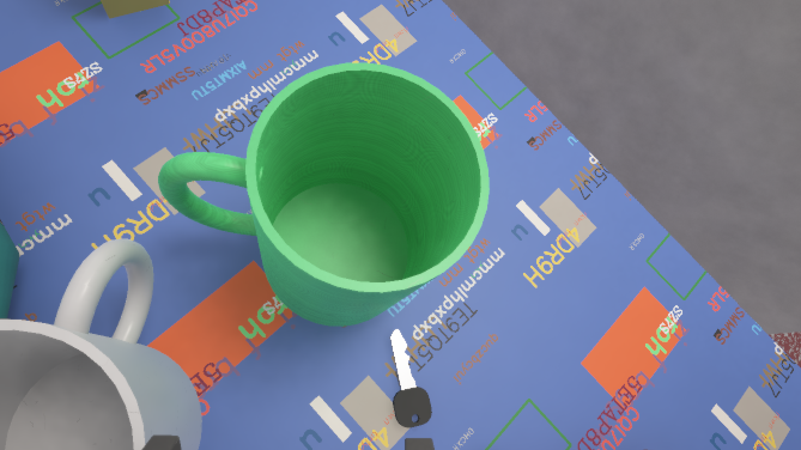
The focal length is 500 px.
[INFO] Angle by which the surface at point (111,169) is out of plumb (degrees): 90
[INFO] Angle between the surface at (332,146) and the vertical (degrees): 0
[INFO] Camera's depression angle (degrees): 69
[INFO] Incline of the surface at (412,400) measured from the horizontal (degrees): 0
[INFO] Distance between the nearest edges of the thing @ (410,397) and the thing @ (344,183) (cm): 1.1
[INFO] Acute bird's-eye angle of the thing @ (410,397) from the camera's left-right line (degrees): 77
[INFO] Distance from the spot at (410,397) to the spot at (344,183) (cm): 11.7
